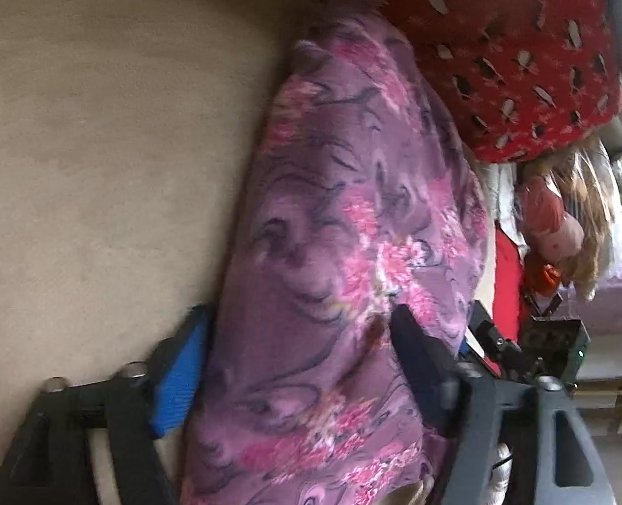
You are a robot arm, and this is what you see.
The depth of the spot at <344, 202> is 10.7 cm.
Between the spot at <220, 352> and the spot at <413, 307>, the nearer to the camera turns out to be the spot at <220, 352>.
The spot at <344, 202> and the spot at <492, 343> sit about 16.6 cm from each other.
The depth of the spot at <203, 254> exceeds that of the spot at <58, 280> by 3.7 cm.
The spot at <314, 247> and the spot at <492, 343> differ in depth, and the closer of them is the spot at <314, 247>.
The vector from the spot at <58, 280> to the spot at <203, 254> has a length of 5.5 cm.
